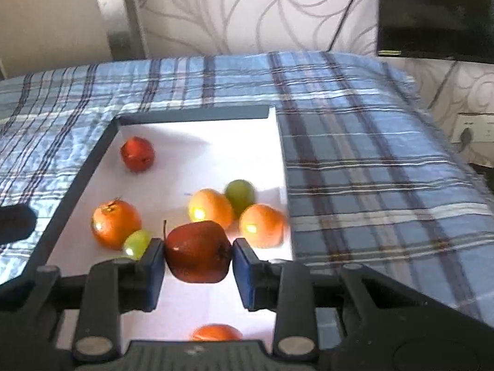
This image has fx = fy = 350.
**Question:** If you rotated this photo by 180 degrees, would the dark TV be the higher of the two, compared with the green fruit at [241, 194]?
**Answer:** No

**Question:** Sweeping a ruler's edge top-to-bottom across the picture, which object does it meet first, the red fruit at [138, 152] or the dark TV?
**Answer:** The dark TV

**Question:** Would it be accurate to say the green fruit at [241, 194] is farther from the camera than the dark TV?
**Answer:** No

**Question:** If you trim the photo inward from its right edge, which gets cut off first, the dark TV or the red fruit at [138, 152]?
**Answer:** The dark TV

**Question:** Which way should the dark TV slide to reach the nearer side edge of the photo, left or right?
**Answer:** Right

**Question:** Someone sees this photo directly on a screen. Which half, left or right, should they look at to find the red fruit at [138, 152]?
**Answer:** Left

